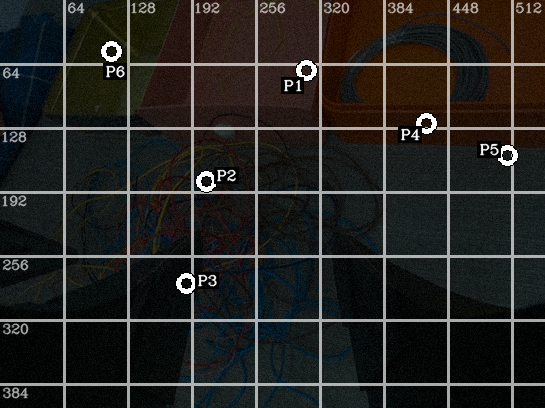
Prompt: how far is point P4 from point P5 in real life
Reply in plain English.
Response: Close to 2.8 in.

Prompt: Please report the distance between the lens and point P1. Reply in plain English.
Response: Approximately 13.7 in.

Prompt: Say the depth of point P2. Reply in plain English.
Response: 13.8 in, roughly.

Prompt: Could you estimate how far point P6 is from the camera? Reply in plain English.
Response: About 18.8 in.

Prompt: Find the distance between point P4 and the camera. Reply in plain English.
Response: Point P4 sits about 9.8 in away.

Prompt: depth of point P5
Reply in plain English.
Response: Somewhere near 10.0 in.

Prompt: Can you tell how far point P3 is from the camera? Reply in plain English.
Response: The depth is 4.8 in.

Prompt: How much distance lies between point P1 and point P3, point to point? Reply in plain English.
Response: About 11.4 in, straight-line.

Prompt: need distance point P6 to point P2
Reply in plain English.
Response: I'd say 11.3 in.

